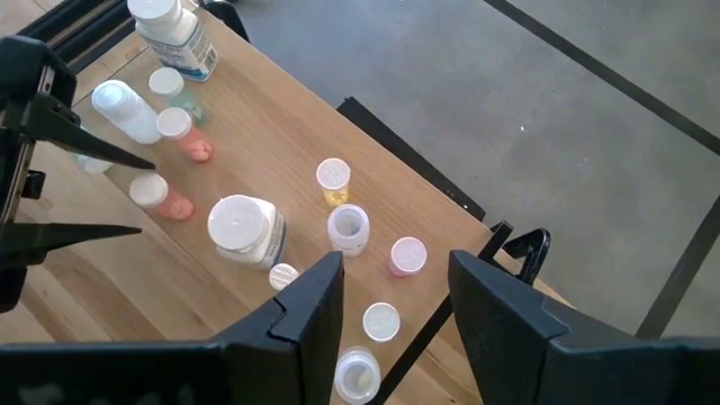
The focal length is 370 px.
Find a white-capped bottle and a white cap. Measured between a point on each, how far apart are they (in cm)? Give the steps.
White-capped bottle: at (118, 102), depth ≈ 30.1 cm
White cap: at (380, 318), depth ≈ 27.3 cm
Gap across the image ≈ 27.7 cm
Depth gap = 30.1 − 27.3 = 2.8 cm
Straight-line distance = √(gap across the image² + depth gap²) = √(27.7² + 2.8²) = 27.8 cm
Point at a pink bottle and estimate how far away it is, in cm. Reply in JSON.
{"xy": [176, 128], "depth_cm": 29.6}
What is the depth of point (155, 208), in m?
0.324
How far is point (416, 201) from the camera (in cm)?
34.8
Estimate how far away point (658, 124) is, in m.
1.549
